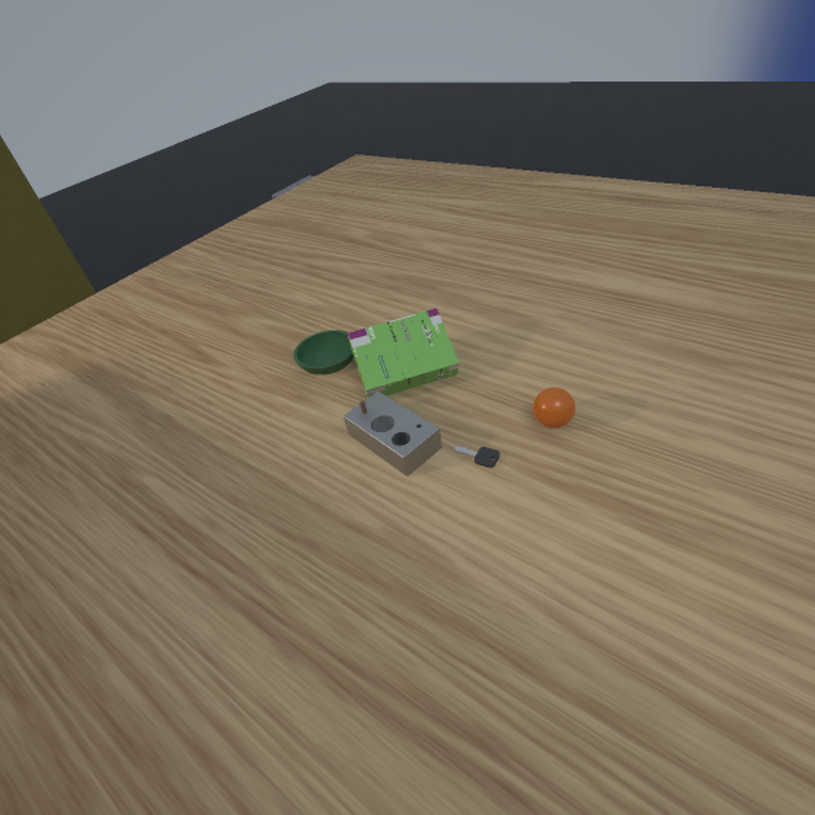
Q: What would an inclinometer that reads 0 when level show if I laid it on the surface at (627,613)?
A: ~0 deg
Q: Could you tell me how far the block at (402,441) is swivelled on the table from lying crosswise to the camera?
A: ~46 deg
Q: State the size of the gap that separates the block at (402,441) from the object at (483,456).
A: ~1.2 centimetres
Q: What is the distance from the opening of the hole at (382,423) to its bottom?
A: ~1.2 centimetres
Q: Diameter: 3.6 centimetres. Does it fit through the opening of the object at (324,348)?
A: yes
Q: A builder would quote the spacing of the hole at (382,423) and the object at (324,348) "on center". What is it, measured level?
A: ~17.6 centimetres
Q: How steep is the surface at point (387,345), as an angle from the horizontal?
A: ~26 deg
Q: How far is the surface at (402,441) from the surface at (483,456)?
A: ~7.9 centimetres
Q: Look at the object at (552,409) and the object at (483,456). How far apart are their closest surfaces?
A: ~4.9 centimetres
